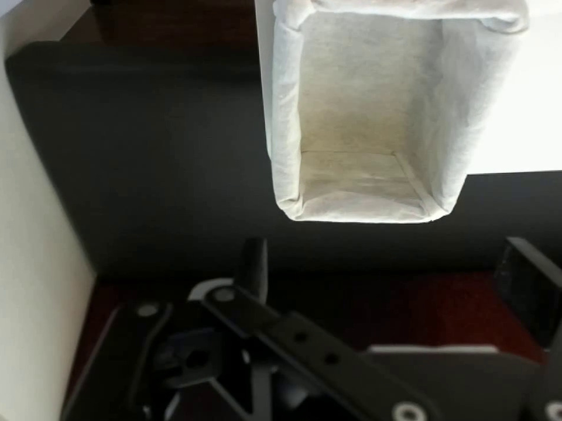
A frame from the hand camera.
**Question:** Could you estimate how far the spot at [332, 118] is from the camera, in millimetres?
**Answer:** Approximately 365 millimetres

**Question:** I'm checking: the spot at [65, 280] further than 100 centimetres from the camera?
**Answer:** No

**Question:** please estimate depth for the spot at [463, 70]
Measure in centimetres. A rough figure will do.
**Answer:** Approximately 29 centimetres

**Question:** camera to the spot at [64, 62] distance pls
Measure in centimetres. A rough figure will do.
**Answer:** Approximately 63 centimetres

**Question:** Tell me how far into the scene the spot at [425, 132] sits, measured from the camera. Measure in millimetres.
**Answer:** Approximately 353 millimetres

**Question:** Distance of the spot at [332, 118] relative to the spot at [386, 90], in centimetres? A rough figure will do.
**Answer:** Approximately 5 centimetres

